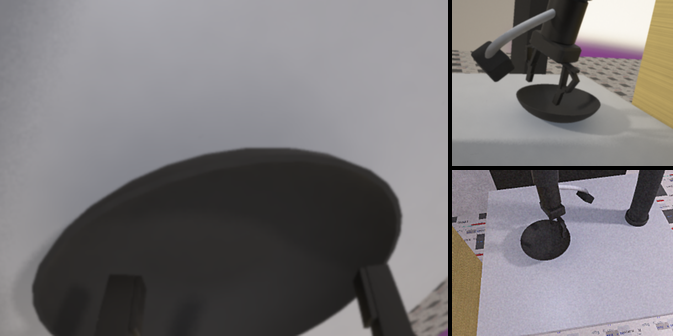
Operator: Would you say the bowl at (x=222, y=252) sits under 20 inches away from the camera?
Robot: Yes
Operator: camera to point (x=227, y=64) distance pls
(in inches) Roughly is fine.
Robot: 5 inches
Operator: Is point (x=78, y=57) less than 8.5 inches away from where the picture was taken?
Robot: Yes
